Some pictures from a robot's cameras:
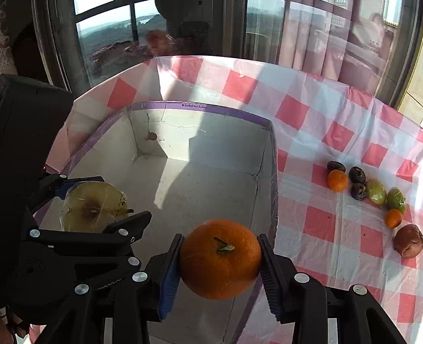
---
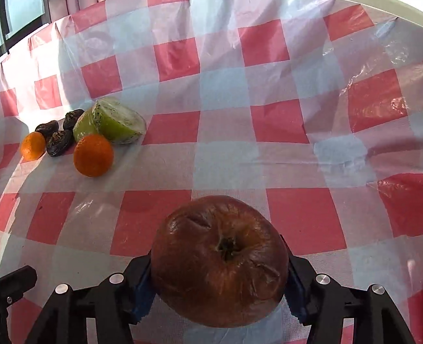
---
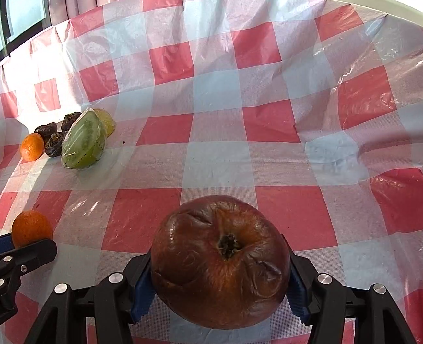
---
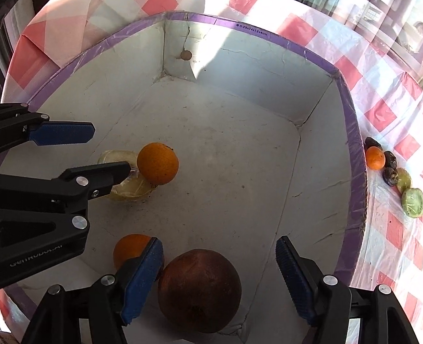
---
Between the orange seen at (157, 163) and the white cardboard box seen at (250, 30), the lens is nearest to the orange.
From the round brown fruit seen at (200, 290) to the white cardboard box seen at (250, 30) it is 27.8 cm.
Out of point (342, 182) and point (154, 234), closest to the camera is point (342, 182).
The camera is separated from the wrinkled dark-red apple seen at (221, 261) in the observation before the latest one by 6.6 cm.
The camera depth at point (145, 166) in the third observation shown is 17.3 cm.
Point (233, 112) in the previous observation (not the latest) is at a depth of 22.1 cm.
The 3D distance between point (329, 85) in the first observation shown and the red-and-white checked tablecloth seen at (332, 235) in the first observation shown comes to 26.0 cm.
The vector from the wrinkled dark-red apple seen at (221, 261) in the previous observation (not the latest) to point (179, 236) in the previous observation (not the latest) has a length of 1.8 cm.
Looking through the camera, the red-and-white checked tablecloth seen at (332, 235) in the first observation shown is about 26.4 cm away.
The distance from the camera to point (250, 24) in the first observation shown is 35.0 cm.
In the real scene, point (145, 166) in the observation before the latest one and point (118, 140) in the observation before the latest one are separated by 6.3 cm, point to point.
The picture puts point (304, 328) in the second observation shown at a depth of 8.0 cm.
